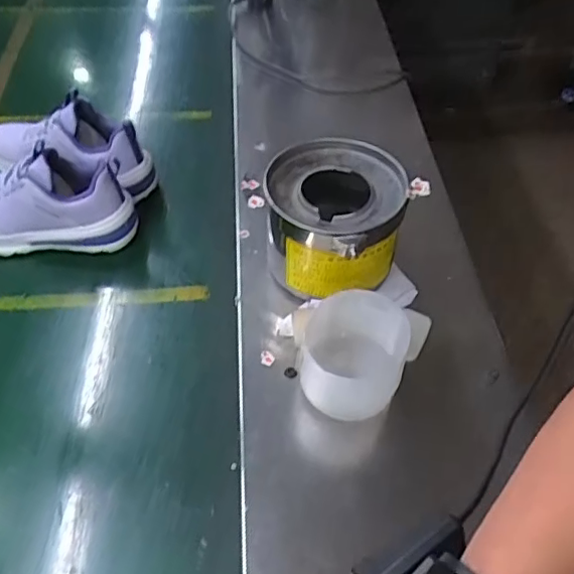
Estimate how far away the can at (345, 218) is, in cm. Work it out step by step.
Edges: (324, 137), (324, 297)
Real size ≈ 16.9 cm
Size in the image = 297 − 137 = 160 px
Focal length ≈ 570 px
Depth = focal length × real size ÷ size in the image = 570 × 16.9 ÷ 160 = 60.2 cm
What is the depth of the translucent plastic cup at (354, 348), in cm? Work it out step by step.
Edges: (354, 290), (354, 421)
Real size ≈ 12.0 cm
Size in the image = 421 − 290 = 131 px
Depth = focal length × real size ÷ size in the image = 570 × 12.0 ÷ 131 = 52.2 cm
